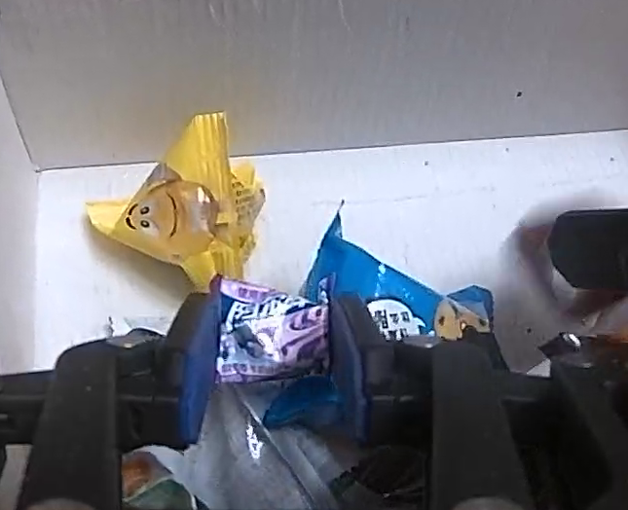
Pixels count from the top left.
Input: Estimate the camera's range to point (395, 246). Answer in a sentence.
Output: The camera is 25.2 centimeters from point (395, 246).
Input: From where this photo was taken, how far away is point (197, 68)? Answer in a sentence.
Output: I'd estimate 22.0 centimeters.
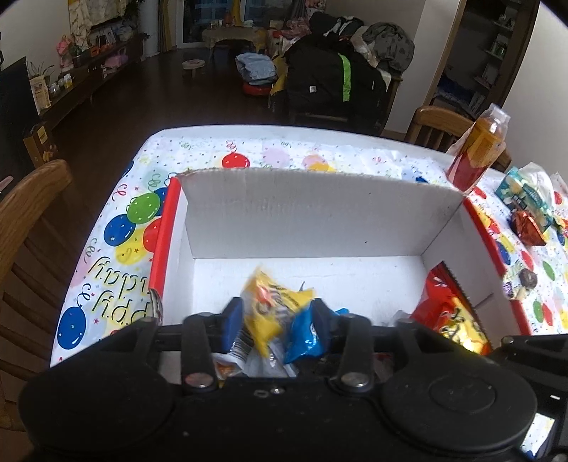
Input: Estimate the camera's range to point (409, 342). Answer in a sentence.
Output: The camera is 7.4 centimeters from point (409, 342).
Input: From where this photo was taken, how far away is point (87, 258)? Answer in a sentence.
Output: I'd estimate 23.8 centimeters.
